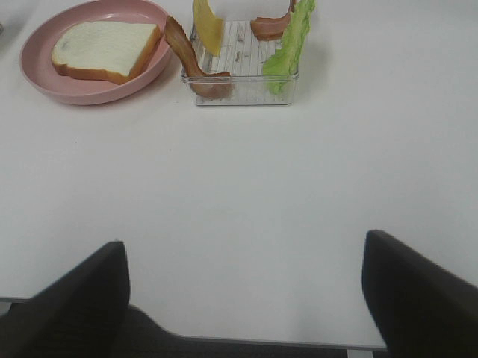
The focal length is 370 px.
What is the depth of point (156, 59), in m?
0.494
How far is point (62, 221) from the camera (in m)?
0.375
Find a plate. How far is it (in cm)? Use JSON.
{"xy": [63, 89], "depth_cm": 47.6}
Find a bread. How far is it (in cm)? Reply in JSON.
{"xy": [112, 51], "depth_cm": 48.6}
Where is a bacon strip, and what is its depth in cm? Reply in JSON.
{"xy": [267, 29], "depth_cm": 51.5}
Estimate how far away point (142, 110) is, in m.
0.454
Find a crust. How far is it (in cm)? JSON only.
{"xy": [80, 74], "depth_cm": 47.7}
